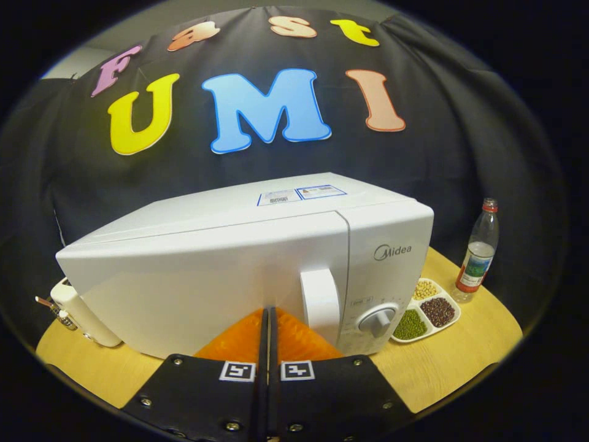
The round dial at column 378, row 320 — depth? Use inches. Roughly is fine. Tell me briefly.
I'd estimate 5 inches.
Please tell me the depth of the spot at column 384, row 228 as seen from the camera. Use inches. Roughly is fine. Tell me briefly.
It's roughly 4 inches from the lens.
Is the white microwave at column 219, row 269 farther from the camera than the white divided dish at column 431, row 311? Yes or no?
No
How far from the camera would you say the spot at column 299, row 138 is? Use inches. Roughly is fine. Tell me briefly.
Around 20 inches.
